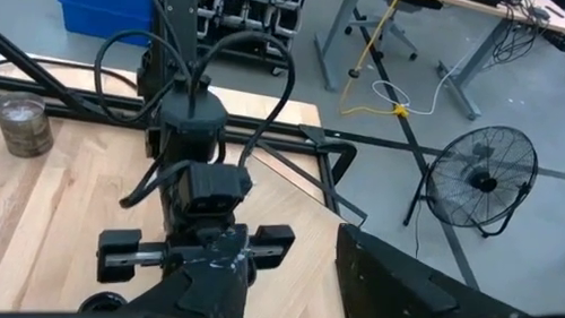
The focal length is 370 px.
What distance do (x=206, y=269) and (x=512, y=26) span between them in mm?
3191

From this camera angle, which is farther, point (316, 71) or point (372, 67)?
point (372, 67)

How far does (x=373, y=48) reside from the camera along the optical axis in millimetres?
3295

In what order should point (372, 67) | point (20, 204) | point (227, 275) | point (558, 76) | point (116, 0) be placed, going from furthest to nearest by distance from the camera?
1. point (558, 76)
2. point (372, 67)
3. point (116, 0)
4. point (20, 204)
5. point (227, 275)

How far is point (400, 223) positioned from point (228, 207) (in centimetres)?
177.6

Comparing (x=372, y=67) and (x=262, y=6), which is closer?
(x=262, y=6)

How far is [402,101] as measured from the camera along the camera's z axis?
283.4cm

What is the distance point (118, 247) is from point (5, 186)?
1.425 ft

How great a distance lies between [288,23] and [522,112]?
224.5 centimetres

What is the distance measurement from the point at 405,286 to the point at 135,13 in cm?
246.4

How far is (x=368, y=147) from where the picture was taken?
2.318 meters

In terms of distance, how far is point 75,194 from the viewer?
1.989ft

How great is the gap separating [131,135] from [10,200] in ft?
0.810

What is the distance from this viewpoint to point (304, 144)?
84.1 centimetres

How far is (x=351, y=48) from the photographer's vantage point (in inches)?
125.27

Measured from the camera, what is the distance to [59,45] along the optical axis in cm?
212.1

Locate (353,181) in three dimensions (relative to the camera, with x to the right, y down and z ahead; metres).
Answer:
(0.386, 0.127, 2.062)

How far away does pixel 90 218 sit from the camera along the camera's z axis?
58.5cm

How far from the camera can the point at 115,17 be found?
7.214ft

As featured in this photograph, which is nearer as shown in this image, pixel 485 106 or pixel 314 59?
pixel 314 59

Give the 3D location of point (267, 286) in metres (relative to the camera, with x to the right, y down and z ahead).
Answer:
(-0.019, 0.157, 0.444)

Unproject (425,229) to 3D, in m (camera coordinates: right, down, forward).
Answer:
(0.754, 0.373, 1.985)

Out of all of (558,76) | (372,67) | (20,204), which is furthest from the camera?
(558,76)
